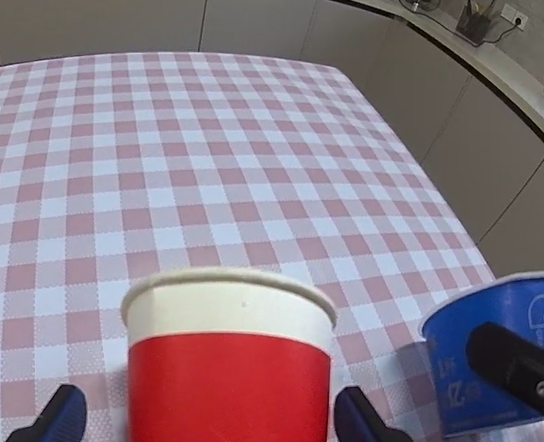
Operator: If I drew a straight line from pixel column 353, row 31 to pixel column 463, row 273, how long would it be? Use centimeters. Round it. Digits only.
Robot: 157
Operator: Which is further off, pixel column 416, row 268 or pixel column 353, row 31?
Robot: pixel column 353, row 31
Operator: Pixel column 416, row 268 and pixel column 313, row 135: distance? Use centimeters. Round it. Digits only.
Robot: 13
Operator: What's the distance between pixel column 481, row 188 and pixel column 449, row 82? Use centimeters. Round it. Digits only.
Robot: 42
Operator: Looking at this photo, what's the depth of pixel column 313, row 135? Use centimeters. Round it. Digits only.
Robot: 28
Operator: Of the two, pixel column 266, row 112 and pixel column 449, row 82, which is closest to the camera?
Robot: pixel column 266, row 112
Operator: Pixel column 481, row 188 — depth? Use centimeters. Round it. Digits only.
Robot: 126
Operator: please estimate depth for pixel column 463, row 273
Use centimeters. Round it. Digits only.
Robot: 23
